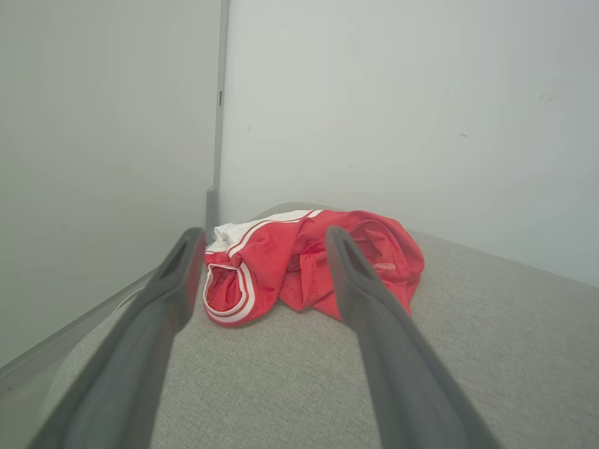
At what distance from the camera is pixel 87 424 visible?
0.049 m

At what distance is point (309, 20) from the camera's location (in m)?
0.672

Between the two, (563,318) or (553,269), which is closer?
(563,318)

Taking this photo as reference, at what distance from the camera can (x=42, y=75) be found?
1.376ft

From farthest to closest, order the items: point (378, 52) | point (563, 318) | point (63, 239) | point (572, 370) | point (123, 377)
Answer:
point (378, 52)
point (63, 239)
point (563, 318)
point (572, 370)
point (123, 377)

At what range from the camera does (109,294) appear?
2.239 feet

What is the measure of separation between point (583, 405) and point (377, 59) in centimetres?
63.5

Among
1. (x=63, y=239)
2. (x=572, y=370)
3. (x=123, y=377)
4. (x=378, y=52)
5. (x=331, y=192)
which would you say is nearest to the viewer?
(x=123, y=377)

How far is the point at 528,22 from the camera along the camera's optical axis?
0.529 meters

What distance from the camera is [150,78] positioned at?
1.965 feet

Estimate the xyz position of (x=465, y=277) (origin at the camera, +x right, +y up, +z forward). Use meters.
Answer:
(0.218, -0.069, 0.421)

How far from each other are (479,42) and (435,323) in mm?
536

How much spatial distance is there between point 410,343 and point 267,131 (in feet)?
2.624

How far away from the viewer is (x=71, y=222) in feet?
1.773

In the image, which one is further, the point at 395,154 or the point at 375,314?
the point at 395,154

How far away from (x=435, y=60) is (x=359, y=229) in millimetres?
444

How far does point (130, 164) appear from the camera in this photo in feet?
2.046

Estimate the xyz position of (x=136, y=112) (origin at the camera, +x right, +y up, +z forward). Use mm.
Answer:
(-335, 231, 595)

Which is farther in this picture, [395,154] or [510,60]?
[395,154]

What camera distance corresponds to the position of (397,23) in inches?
23.95

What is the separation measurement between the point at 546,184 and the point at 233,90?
0.741m

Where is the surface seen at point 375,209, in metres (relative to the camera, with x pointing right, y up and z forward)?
(0.181, 0.037, 0.751)

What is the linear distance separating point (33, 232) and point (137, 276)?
29.6 cm
